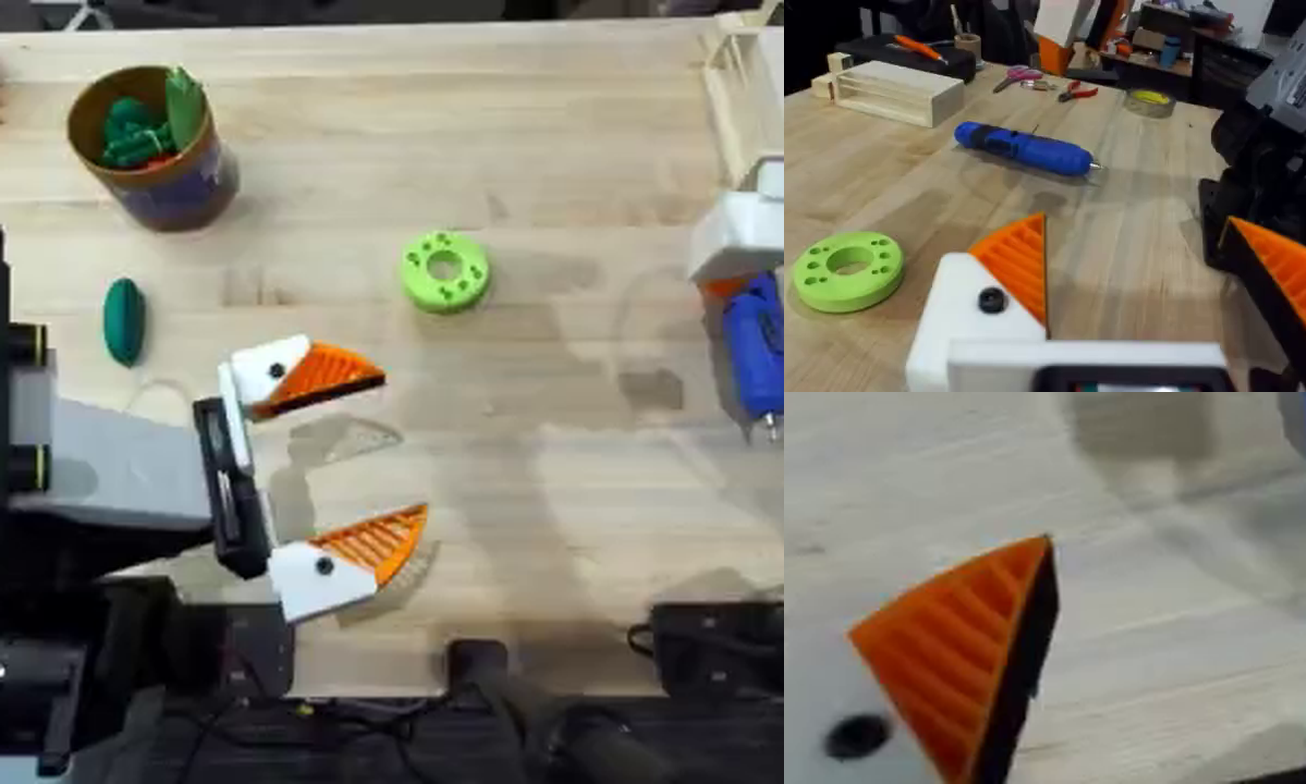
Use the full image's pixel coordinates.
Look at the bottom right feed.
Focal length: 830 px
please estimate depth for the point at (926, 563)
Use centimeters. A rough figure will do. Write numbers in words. forty centimetres
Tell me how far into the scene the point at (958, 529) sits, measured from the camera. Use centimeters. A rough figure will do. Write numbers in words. thirty-nine centimetres
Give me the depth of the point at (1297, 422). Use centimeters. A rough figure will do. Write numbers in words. thirty-five centimetres
